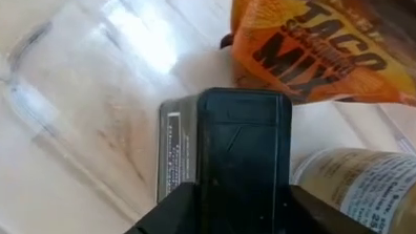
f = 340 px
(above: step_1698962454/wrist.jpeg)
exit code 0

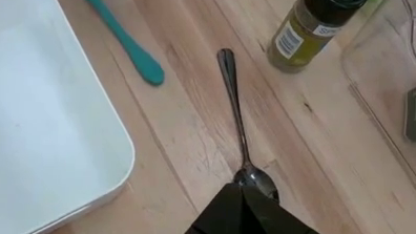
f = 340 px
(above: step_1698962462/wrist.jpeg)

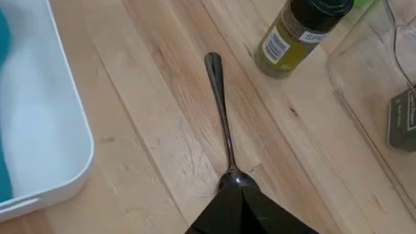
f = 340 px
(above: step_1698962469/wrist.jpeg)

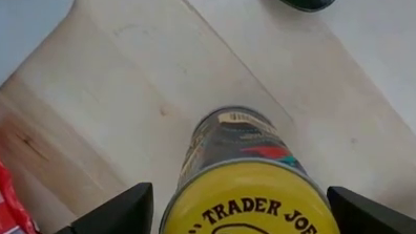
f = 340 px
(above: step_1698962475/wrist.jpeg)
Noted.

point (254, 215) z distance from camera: 8 centimeters
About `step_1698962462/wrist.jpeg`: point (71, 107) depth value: 30 centimeters
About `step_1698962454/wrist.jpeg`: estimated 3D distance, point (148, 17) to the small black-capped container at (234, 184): 12 centimeters
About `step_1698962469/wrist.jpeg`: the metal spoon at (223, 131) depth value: 32 centimeters
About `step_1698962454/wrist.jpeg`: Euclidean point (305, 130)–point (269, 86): 5 centimeters
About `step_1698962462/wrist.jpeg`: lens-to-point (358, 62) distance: 37 centimeters
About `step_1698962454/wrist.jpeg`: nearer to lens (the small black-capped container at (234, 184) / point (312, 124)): the small black-capped container at (234, 184)
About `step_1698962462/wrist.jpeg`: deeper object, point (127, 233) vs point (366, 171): point (366, 171)
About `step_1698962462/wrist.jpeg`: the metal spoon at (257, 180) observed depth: 29 centimeters
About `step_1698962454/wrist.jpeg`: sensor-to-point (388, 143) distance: 21 centimeters
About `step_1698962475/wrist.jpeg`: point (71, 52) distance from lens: 18 centimeters
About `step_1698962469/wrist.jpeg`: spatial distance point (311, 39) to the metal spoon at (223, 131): 11 centimeters
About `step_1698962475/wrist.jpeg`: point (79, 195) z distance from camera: 20 centimeters
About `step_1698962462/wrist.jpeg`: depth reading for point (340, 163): 33 centimeters
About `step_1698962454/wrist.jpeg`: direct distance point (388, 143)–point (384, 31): 14 centimeters
